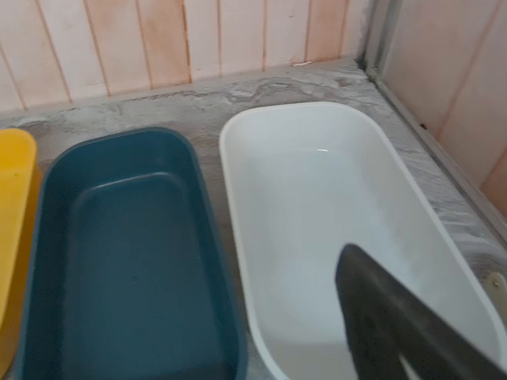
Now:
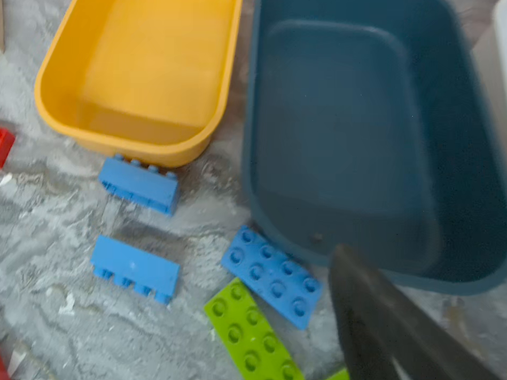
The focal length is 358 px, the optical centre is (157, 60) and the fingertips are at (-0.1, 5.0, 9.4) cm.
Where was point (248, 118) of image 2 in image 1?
[26, 310]
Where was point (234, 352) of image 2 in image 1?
out of view
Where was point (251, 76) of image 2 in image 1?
[31, 264]
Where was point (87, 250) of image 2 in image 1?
out of view
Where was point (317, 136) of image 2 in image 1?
[119, 298]
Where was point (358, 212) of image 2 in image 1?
[158, 371]
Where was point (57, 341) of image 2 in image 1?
out of view
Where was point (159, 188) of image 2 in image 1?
out of view
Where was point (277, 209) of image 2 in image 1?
out of view
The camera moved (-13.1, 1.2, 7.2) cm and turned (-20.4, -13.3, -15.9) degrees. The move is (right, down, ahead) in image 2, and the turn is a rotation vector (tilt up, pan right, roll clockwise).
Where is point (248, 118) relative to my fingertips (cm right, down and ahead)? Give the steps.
In image 1: (26, 310)
Lens distortion: small
With the camera's turn undone = (26, 310) rotated by (20.4, 13.3, 15.9) degrees = (91, 120)
Disparity in x = 91 - 248 = -157 px
Pixels from centre = 91 - 157 = -66 px
Depth = (focal length * move right - pixels from centre * move ahead) / disparity = (358 * (-13.1) - (-66) * 7.2) / (-157) = (-4689.8 - (-475.2)) / (-157) = -4214.6 / (-157) = 26.8 cm
Right of the camera ~ 6.9 cm
Down from the camera ~ 4.1 cm
Offset = (right, down, depth) - fingertips = (6.9, 4.1, 26.8) - (-0.1, 5.0, 9.4) = (7.0, -0.9, 17.4) cm
Is that point where the fingertips would close? no
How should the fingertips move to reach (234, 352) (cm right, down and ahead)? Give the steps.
In image 1: out of view, so can't triangulate
Depth ~ 23.2 cm
Right of the camera ~ 5.1 cm
Down from the camera ~ 17.8 cm
Offset = (right, down, depth) - fingertips = (5.1, 17.8, 23.2) - (-0.1, 5.0, 9.4) = (5.2, 12.8, 13.8) cm
Is that point where the fingertips would close? no
